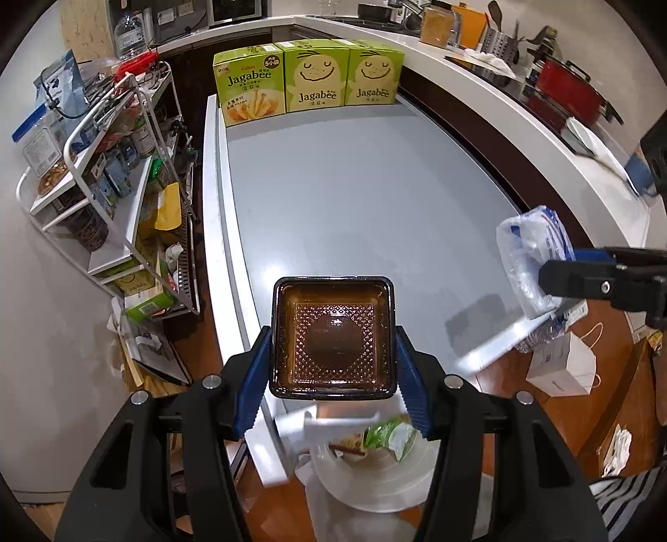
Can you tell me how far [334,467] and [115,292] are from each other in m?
0.719

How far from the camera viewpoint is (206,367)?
0.817m

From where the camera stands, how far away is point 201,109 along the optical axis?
109.8cm

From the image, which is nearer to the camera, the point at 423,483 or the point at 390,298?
the point at 390,298

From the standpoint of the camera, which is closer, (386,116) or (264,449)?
(264,449)

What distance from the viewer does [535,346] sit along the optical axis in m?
0.841

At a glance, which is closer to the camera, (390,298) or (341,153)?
(390,298)

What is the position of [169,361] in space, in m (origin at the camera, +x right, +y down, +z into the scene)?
(-0.518, 0.285, 0.667)

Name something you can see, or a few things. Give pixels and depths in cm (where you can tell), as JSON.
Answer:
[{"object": "crowded wire rack", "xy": [113, 179]}, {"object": "grey counter", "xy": [354, 200], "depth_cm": 26.6}]

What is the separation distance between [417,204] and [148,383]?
69.1 centimetres

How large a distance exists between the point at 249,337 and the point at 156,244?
742mm

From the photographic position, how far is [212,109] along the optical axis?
1.124ft

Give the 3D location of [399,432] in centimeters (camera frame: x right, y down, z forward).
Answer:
(14.5, 34.0, 45.4)

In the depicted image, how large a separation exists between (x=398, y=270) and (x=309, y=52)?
0.339 meters

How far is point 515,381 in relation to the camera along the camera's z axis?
834 mm

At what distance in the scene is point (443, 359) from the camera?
186 millimetres

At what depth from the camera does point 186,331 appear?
2.855 feet

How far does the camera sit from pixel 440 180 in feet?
0.967
